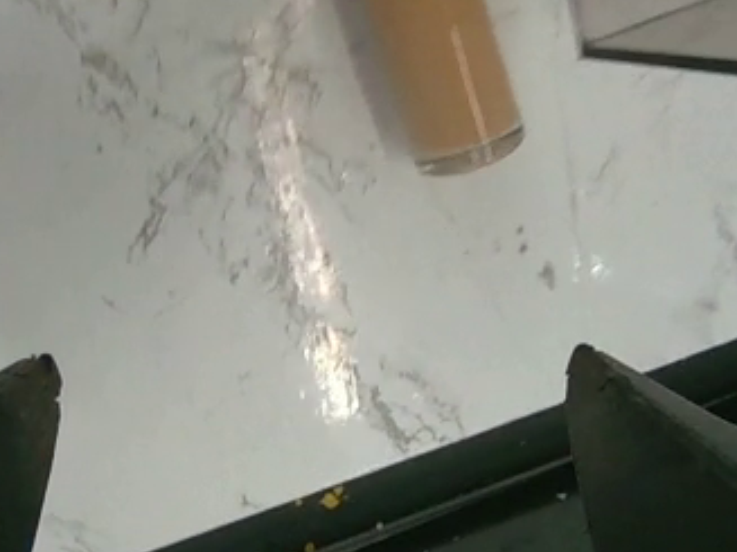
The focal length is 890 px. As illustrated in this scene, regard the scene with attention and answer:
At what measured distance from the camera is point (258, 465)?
273mm

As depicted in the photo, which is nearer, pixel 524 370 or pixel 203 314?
pixel 203 314

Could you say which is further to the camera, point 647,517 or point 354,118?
point 354,118

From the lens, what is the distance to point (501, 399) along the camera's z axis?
300mm

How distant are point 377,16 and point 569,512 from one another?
0.191 metres

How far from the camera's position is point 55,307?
0.779 ft

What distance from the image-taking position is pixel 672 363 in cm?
32.5

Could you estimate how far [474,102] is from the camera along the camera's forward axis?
0.235m

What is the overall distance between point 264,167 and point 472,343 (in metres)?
0.092

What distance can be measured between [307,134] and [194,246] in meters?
0.045

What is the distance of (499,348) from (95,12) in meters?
0.162

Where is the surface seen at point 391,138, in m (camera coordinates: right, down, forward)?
(0.006, -0.040, 0.261)

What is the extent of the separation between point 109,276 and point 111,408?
0.130 ft

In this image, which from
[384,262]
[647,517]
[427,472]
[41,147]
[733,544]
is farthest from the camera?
[427,472]

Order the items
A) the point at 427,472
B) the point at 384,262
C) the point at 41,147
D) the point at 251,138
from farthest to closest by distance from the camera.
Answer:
the point at 427,472 > the point at 384,262 > the point at 251,138 > the point at 41,147

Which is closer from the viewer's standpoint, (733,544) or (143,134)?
(733,544)

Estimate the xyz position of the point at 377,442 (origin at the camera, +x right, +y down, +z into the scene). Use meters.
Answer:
(0.003, 0.054, 0.287)

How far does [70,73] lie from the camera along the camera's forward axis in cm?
22.3

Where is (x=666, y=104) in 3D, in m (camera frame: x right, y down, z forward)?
(0.097, -0.056, 0.293)

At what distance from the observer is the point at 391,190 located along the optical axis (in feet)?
0.870

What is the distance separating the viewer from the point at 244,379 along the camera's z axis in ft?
0.865

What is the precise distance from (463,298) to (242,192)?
81mm

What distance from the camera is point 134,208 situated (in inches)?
9.38
